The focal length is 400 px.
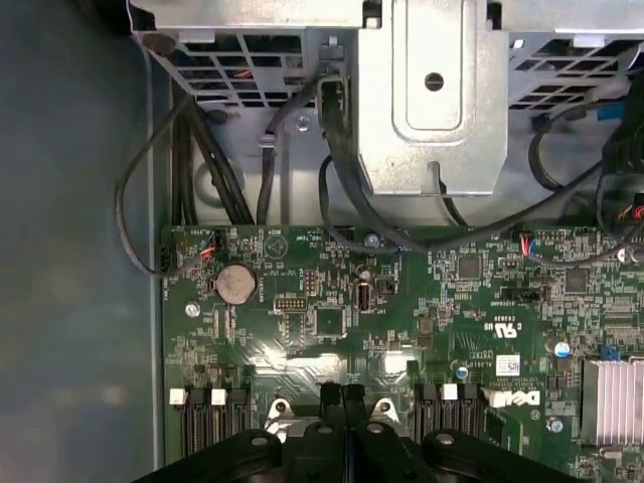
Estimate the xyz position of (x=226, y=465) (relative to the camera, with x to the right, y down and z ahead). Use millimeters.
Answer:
(-22, 52, 94)

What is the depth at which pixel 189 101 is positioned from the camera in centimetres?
20.2

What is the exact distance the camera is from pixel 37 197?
4.55 inches

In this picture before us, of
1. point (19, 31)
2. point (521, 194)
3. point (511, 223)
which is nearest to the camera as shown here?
point (19, 31)

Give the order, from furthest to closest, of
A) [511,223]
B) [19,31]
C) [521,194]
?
1. [521,194]
2. [511,223]
3. [19,31]

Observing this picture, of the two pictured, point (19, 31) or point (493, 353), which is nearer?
point (19, 31)

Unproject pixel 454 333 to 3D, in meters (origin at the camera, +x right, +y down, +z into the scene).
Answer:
(0.072, 0.047, 0.212)

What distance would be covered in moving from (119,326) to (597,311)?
239 millimetres

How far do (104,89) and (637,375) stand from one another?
0.940 feet

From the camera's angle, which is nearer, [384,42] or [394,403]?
[384,42]

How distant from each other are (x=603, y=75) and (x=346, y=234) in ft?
0.428

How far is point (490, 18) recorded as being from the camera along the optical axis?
13.0 cm

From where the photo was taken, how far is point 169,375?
0.693ft

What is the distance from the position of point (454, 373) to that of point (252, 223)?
0.136 m

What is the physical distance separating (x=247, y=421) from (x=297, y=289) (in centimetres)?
7.4

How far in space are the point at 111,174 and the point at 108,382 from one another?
0.084 m

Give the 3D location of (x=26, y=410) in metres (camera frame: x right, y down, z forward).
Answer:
(-0.082, 0.046, 0.111)

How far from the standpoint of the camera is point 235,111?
0.216 meters

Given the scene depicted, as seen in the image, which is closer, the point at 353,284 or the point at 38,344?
the point at 38,344

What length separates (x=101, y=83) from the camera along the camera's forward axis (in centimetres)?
15.3

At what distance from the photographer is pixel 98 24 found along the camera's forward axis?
0.150 m

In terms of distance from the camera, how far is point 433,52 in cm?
12.6

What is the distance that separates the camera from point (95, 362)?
15.0 centimetres
